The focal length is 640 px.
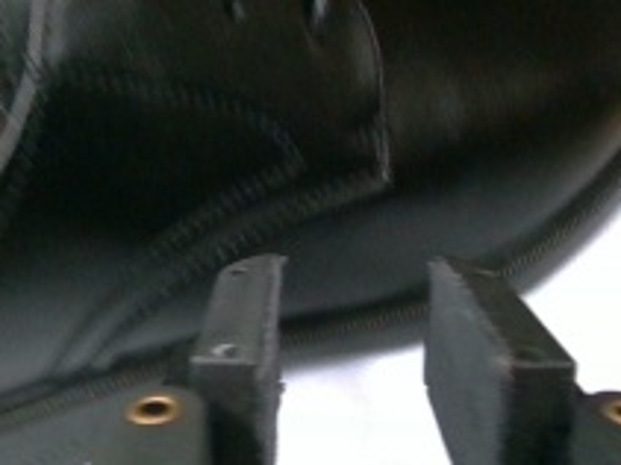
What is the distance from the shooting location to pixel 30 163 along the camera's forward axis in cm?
11.0

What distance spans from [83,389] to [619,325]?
12.9 cm

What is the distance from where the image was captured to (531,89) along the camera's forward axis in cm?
15.4

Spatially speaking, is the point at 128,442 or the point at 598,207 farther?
the point at 598,207

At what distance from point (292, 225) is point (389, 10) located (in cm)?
5.7

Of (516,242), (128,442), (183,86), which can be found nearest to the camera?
(128,442)

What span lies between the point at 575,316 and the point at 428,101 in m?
0.069

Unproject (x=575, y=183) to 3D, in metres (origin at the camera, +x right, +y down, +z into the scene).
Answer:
(0.068, -0.012, 0.167)

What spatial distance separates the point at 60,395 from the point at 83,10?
0.258 feet

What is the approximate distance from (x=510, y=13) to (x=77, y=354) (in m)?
0.131

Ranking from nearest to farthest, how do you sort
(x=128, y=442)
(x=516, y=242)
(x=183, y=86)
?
(x=128, y=442) → (x=183, y=86) → (x=516, y=242)

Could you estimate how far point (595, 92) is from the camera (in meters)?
0.162

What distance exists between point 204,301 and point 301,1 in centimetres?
6.3

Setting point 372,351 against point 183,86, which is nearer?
point 183,86

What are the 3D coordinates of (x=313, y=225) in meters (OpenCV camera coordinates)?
(0.001, -0.001, 0.136)

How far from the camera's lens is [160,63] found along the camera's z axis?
0.113m

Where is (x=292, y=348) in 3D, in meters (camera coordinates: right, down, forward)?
(-0.004, 0.028, 0.155)

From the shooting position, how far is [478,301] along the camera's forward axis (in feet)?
0.278

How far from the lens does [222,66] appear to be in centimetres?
11.9

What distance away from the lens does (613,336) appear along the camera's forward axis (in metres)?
0.160

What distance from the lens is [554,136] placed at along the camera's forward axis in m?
0.157

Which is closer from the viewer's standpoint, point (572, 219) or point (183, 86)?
point (183, 86)

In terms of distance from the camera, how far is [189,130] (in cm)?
11.9
